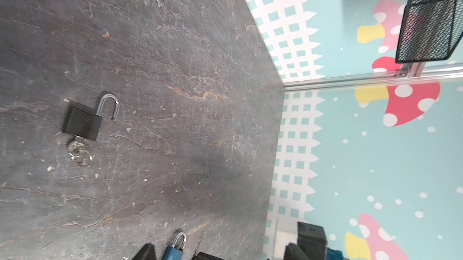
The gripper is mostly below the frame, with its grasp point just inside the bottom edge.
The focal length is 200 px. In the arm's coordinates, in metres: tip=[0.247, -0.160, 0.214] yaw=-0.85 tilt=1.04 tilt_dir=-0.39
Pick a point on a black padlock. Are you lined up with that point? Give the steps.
Black padlock: pixel (83, 123)
Where the gripper would land if it went straight down: (49, 187)
Offset right in the picture ~ 0.029 m
Offset up in the picture ~ 0.061 m
Picture right, in the arm's axes = (cos(yaw), sin(yaw)) = (cos(-0.85), sin(-0.85)) = (0.660, -0.751)
Picture up, in the arm's axes = (-sin(yaw), cos(yaw)) = (0.751, 0.660)
Move = offset right * picture right + offset up * picture up = 0.029 * (0.660, -0.751) + 0.061 * (0.751, 0.660) = (0.065, 0.018) m
New position = tip + move = (0.247, -0.160) + (0.065, 0.018) = (0.312, -0.142) m
Distance to move = sqrt(0.065**2 + 0.018**2) = 0.067 m
Lined up (within 0.02 m)? 0.067 >= 0.02, so no
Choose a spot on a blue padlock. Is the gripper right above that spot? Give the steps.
Blue padlock: pixel (172, 257)
Where the gripper would land if it went straight down: (49, 187)
Offset right in the picture ~ 0.154 m
Offset up in the picture ~ -0.150 m
Picture right, in the arm's axes = (cos(yaw), sin(yaw)) = (cos(-0.85), sin(-0.85)) = (0.660, -0.751)
Picture up, in the arm's axes = (-sin(yaw), cos(yaw)) = (0.751, 0.660)
Move = offset right * picture right + offset up * picture up = 0.154 * (0.660, -0.751) + (-0.150) * (0.751, 0.660) = (-0.011, -0.215) m
New position = tip + move = (0.247, -0.160) + (-0.011, -0.215) = (0.236, -0.375) m
Distance to move = sqrt((-0.011)**2 + (-0.215)**2) = 0.215 m
Lined up (within 0.02 m)? 0.215 >= 0.02, so no
